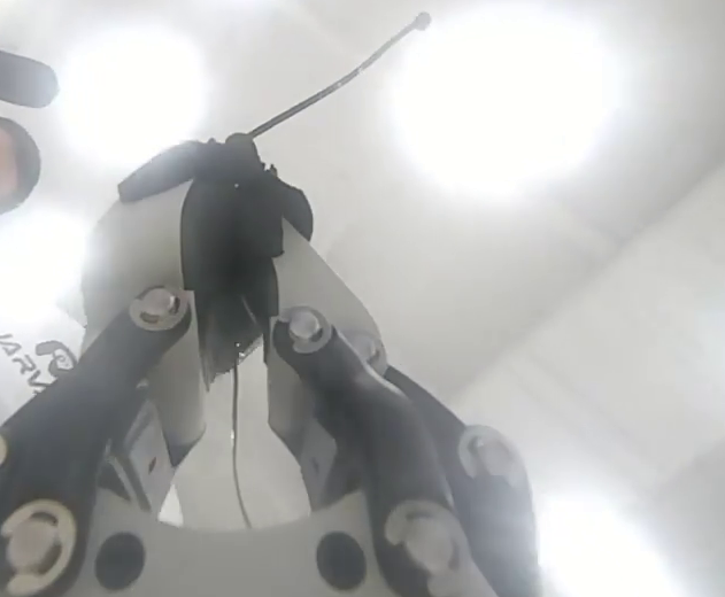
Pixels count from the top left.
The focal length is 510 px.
depth at the spot at [502, 215]: 5.51 m.
depth at the spot at [252, 333]: 0.12 m.
depth at the spot at [679, 84]: 4.80 m.
depth at the spot at [680, 184]: 5.09 m.
depth at the spot at [322, 152]: 5.19 m.
